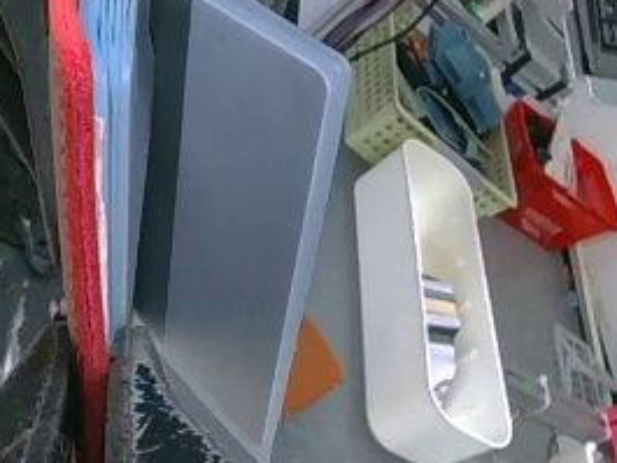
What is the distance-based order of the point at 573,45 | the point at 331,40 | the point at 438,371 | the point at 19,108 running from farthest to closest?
the point at 331,40
the point at 438,371
the point at 573,45
the point at 19,108

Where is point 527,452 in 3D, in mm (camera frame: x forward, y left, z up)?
(991, -219, -226)

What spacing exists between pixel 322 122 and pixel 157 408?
0.06m

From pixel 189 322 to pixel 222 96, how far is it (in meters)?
0.04

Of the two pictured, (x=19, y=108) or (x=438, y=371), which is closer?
(x=19, y=108)

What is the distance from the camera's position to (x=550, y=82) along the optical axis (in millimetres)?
1555

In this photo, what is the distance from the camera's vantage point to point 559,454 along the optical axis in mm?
1033

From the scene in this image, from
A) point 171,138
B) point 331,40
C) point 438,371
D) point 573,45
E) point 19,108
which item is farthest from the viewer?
point 331,40

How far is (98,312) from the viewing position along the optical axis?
0.12 meters

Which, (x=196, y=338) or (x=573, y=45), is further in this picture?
(x=573, y=45)

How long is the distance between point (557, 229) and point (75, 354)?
324.4 cm

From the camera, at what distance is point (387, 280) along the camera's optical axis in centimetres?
89.2

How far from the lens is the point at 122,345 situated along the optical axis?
13.0cm

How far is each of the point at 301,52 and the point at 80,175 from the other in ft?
0.15

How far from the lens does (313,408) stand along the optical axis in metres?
0.79

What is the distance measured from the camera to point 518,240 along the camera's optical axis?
315.8 centimetres

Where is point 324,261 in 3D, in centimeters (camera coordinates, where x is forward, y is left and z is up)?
(90.9, -1.3, -2.9)

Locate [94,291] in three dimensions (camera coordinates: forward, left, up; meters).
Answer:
(0.120, 0.029, -0.008)

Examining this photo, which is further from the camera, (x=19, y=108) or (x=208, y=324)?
(x=19, y=108)

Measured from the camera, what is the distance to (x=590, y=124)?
3581mm

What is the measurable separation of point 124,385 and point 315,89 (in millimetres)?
56

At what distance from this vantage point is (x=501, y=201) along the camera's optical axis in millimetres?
1075

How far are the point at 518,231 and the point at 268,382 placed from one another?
312.4 centimetres
